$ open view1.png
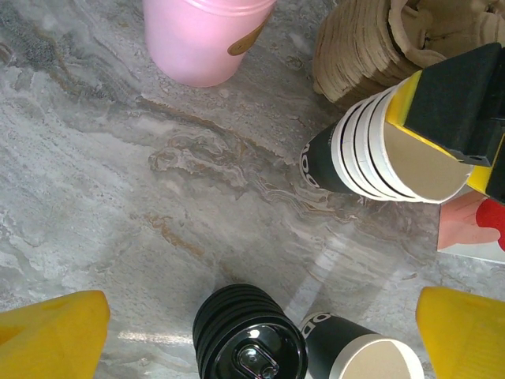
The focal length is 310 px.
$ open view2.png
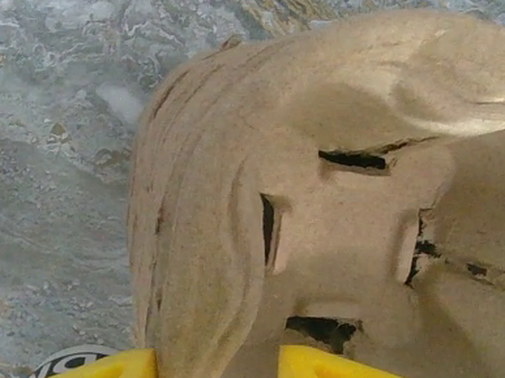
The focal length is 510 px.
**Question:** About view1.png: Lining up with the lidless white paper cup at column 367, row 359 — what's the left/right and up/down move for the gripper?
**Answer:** 97mm right; 184mm down

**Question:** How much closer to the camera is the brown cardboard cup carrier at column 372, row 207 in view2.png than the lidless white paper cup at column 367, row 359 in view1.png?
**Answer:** 140mm

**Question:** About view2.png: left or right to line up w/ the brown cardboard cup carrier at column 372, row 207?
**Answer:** right

